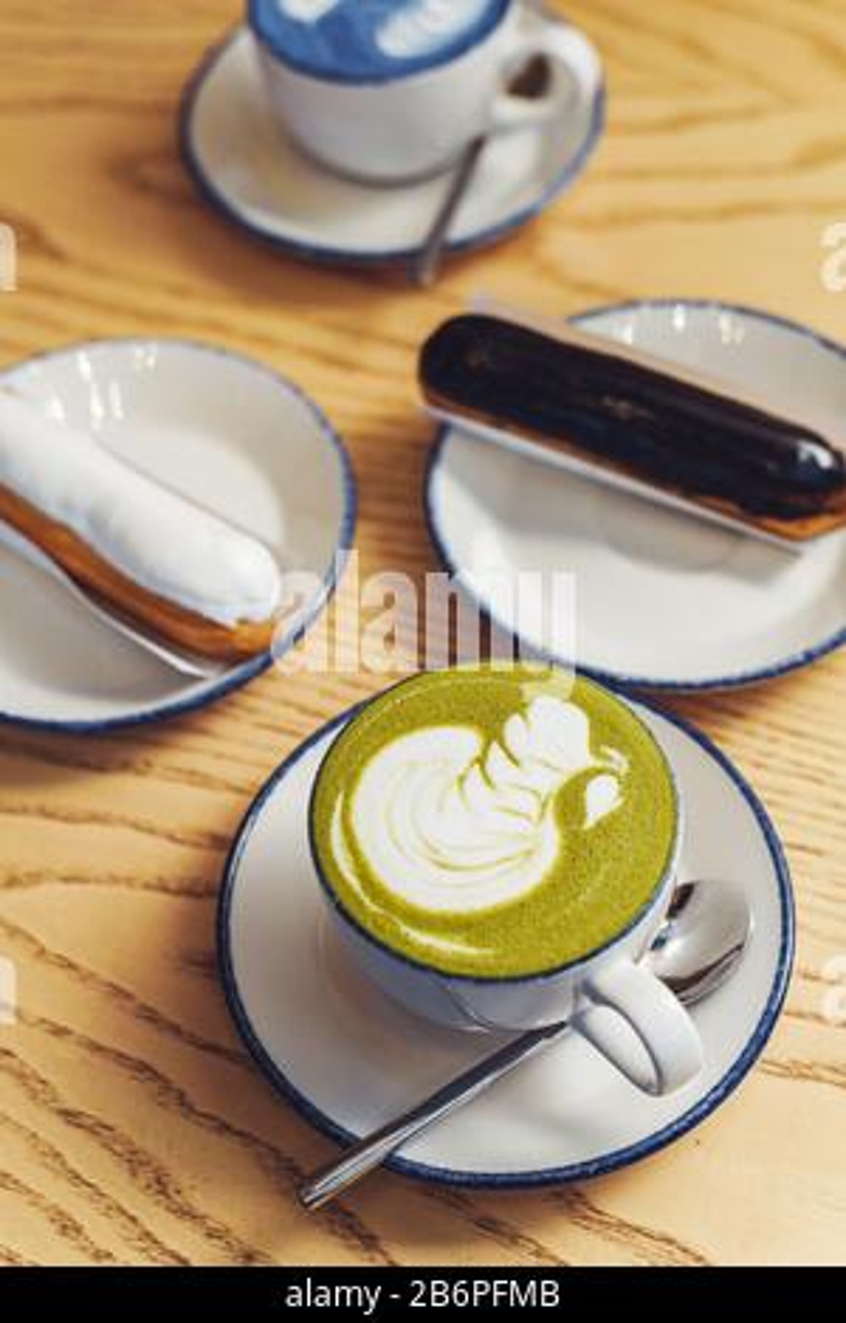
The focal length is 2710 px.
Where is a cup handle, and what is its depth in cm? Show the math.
Pixel: (641, 1028)
Endpoints: (593, 974), (686, 1081)
Size in pixels = sqrt((686 - 593)^2 + (1081 - 974)^2) = 142 px
True size ≈ 3.5 cm
Depth = focal length * true size / size in pixels = 2710 * 3.5 / 142 = 66.8 cm
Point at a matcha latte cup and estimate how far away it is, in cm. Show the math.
Pixel: (509, 856)
Endpoints: (379, 698), (683, 1081)
Size in pixels = sqrt((683 - 379)^2 + (1081 - 698)^2) = 489 px
True size ≈ 12.5 cm
Depth = focal length * true size / size in pixels = 2710 * 12.5 / 489 = 69.3 cm
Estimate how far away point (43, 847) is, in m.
0.784
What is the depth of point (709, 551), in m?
0.826
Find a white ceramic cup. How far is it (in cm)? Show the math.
Pixel: (554, 994)
Endpoints: (345, 946), (689, 1016)
Size in pixels = sqrt((689 - 345)^2 + (1016 - 946)^2) = 351 px
True size ≈ 8.8 cm
Depth = focal length * true size / size in pixels = 2710 * 8.8 / 351 = 67.9 cm
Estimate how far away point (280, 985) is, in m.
0.730
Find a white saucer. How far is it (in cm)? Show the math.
Pixel: (410, 1053)
Endpoints: (229, 1002), (782, 997)
Size in pixels = sqrt((782 - 229)^2 + (1002 - 997)^2) = 553 px
True size ≈ 14.7 cm
Depth = focal length * true size / size in pixels = 2710 * 14.7 / 553 = 72.0 cm
